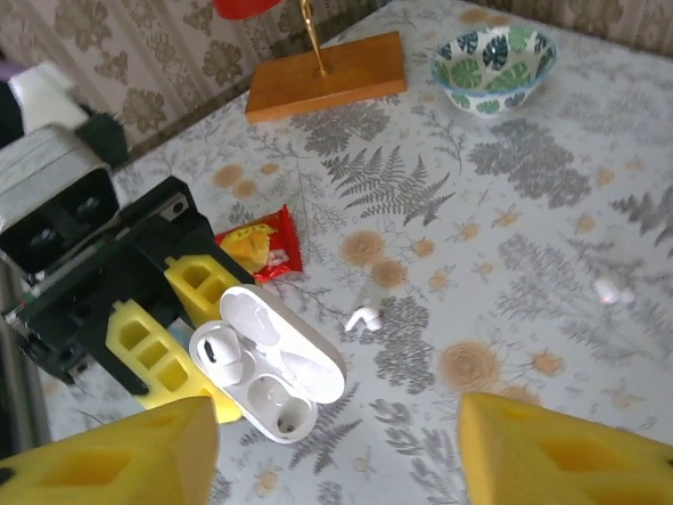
Prompt: Next, the distance between the loose white earbud at (362, 316) and the spot at pixel (33, 481). (in metres) Digits only.
Response: 0.313

Prompt: Need depth of the red snack packet at (263, 245) from the camera. (in metres) Digits only.
Response: 0.433

Prompt: What distance is the spot at pixel (450, 438) from the camera at? (in metres) Digits only.
Response: 0.305

Prompt: distance from the spot at pixel (131, 231) to the red snack packet at (263, 245)? (in metres) Digits only.
Response: 0.238

Prompt: Please tell me whether the loose white earbud at (362, 316) or the spot at pixel (131, 231) is farther from the camera.
Response: loose white earbud at (362, 316)

